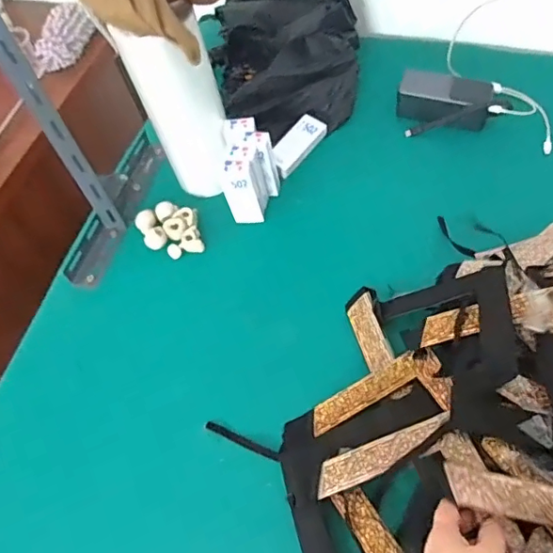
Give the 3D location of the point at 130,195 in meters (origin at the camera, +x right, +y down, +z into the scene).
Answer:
(-0.201, -0.114, 0.761)

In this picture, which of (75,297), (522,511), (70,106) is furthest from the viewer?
(70,106)

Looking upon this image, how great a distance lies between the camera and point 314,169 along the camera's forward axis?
29.21 inches

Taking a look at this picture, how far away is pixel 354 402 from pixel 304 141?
370 millimetres

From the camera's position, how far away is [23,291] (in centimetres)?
92.8

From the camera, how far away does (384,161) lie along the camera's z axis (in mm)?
749

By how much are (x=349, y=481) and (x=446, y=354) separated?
16.2cm

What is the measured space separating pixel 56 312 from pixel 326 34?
510 mm

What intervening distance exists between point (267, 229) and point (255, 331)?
13.9 cm

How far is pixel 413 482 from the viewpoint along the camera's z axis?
1.647ft

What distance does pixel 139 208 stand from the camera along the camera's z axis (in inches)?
29.21

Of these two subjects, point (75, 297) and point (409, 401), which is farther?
point (75, 297)

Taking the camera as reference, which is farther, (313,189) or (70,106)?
(70,106)

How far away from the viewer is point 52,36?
2.996ft

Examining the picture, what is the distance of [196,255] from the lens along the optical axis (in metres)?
0.698

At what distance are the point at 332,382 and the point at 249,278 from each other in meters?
0.166

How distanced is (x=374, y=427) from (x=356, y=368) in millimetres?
85

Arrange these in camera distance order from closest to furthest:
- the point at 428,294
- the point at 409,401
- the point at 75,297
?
1. the point at 409,401
2. the point at 428,294
3. the point at 75,297

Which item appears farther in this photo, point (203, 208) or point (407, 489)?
point (203, 208)

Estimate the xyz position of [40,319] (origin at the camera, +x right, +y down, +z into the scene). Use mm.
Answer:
(-281, 51, 674)

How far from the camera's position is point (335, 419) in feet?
1.836

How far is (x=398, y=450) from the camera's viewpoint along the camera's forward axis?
500 millimetres

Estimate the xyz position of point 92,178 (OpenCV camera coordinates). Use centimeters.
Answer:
(-21.8, -11.8, 65.8)
